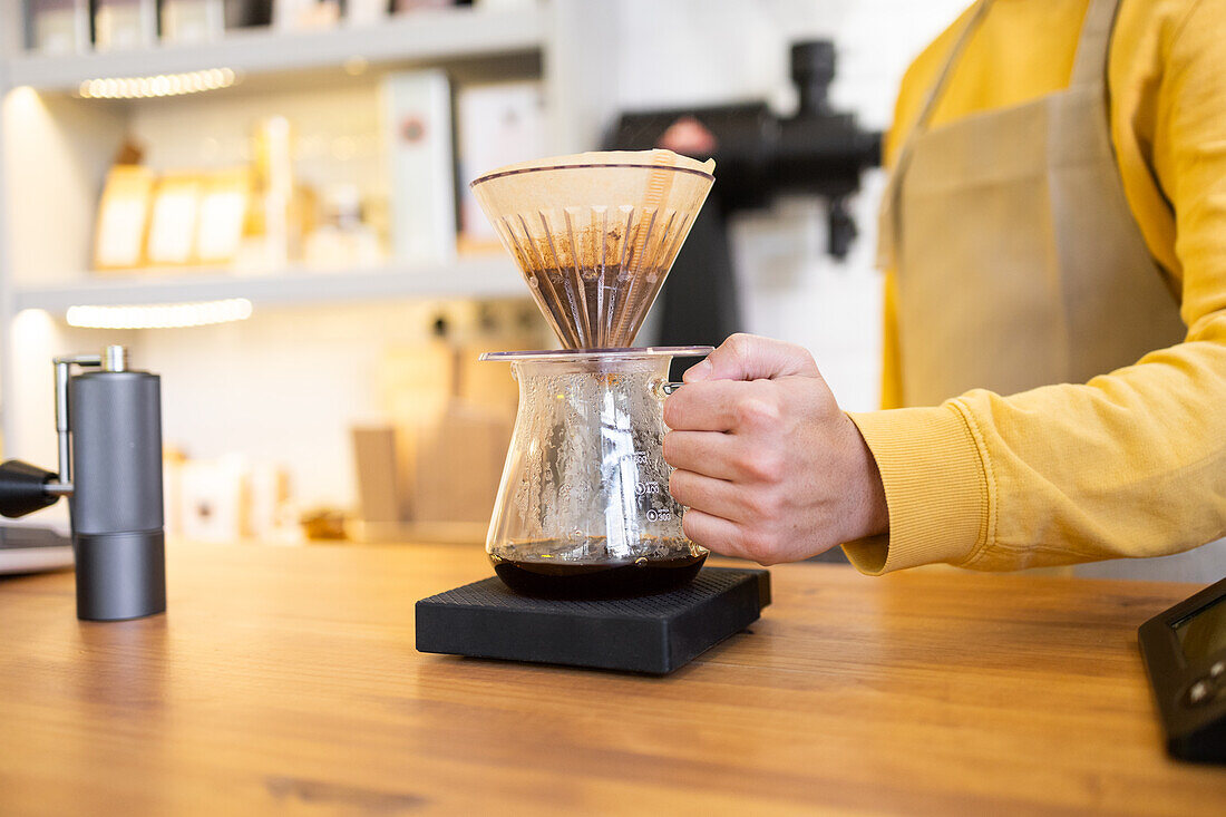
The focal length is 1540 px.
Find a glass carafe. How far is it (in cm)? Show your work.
Pixel: (590, 477)
Endpoints: (590, 352), (590, 595)
Apparent size = 595 - 352 = 243 px
Actual size ≈ 12.2 cm
Depth = focal length × actual size / apparent size = 1540 × 12.2 / 243 = 77.3 cm
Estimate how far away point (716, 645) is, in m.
0.774
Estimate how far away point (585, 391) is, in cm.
77.5
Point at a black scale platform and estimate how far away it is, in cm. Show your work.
Pixel: (593, 622)
Endpoints: (417, 632), (760, 612)
Apparent size = √((760 - 417)² + (632 - 612)²) = 344 px
Actual size ≈ 16.7 cm
Depth = focal length × actual size / apparent size = 1540 × 16.7 / 344 = 74.8 cm
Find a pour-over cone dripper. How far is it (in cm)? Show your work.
Pixel: (595, 233)
Endpoints: (516, 263), (712, 182)
Apparent size = √((712 - 516)² + (263 - 182)²) = 212 px
Actual size ≈ 10.7 cm
Depth = focal length × actual size / apparent size = 1540 × 10.7 / 212 = 77.7 cm
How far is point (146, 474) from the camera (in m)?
0.903
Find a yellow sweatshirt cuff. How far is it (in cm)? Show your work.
Pixel: (924, 488)
Endpoints: (922, 563), (926, 407)
Apparent size = √((926 - 922)² + (563 - 407)²) = 156 px
Actual size ≈ 7.8 cm
Depth = focal length × actual size / apparent size = 1540 × 7.8 / 156 = 77.0 cm
